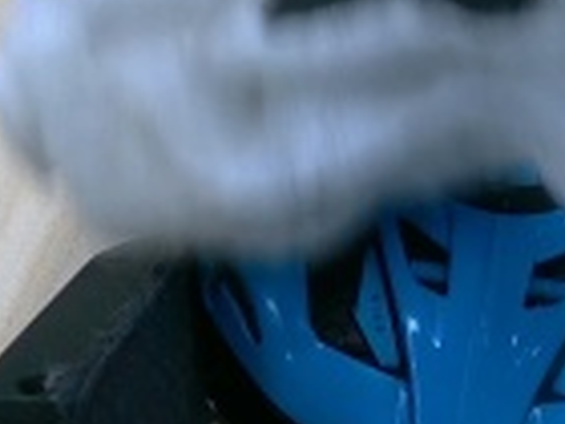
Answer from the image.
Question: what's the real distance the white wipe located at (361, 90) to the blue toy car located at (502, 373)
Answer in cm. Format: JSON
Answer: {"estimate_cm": 2.9}

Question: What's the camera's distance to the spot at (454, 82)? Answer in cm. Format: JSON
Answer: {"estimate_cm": 6.7}

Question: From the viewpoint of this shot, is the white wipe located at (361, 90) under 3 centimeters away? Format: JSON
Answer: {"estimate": false}

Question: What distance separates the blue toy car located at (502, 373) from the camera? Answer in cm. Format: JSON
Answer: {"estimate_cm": 7.8}

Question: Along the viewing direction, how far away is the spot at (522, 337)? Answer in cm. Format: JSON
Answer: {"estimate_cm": 7.5}

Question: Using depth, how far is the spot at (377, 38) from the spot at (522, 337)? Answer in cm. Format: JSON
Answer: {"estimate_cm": 2.9}

